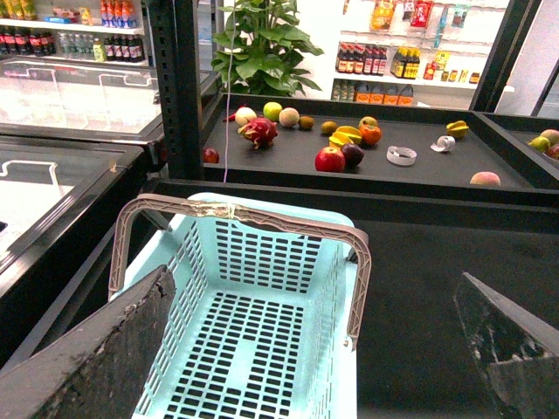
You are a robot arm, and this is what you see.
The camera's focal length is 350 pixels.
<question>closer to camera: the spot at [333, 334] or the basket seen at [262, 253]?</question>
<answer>The spot at [333, 334]</answer>
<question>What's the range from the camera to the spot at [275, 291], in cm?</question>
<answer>68.1cm</answer>
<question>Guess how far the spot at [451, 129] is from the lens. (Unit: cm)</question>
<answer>146.7cm</answer>
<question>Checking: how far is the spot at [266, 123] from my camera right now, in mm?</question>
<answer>1246mm</answer>
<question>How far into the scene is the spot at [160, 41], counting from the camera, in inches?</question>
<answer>28.1in</answer>
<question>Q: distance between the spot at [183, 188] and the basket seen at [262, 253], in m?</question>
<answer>0.347m</answer>
